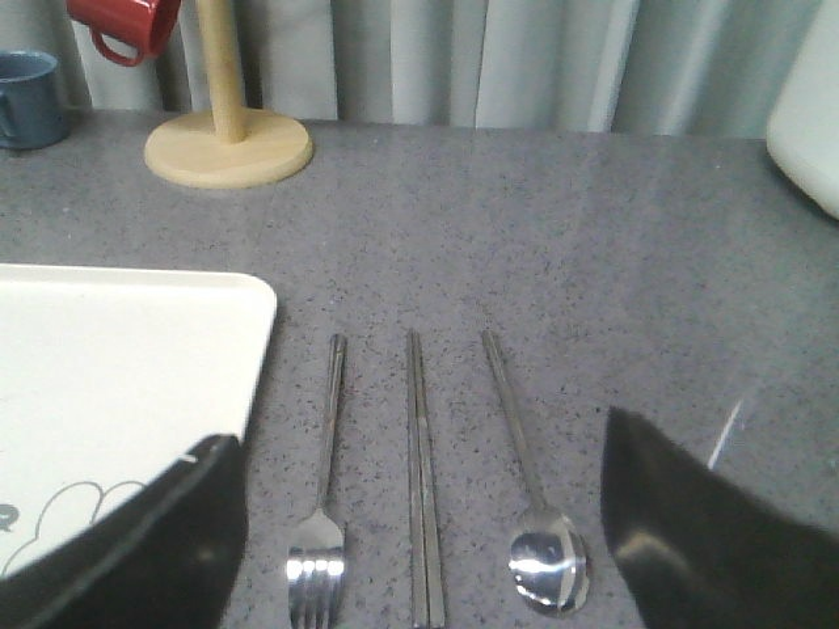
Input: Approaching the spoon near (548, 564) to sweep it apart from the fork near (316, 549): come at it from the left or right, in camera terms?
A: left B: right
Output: A
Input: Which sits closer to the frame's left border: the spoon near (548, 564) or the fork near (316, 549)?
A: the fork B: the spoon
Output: A
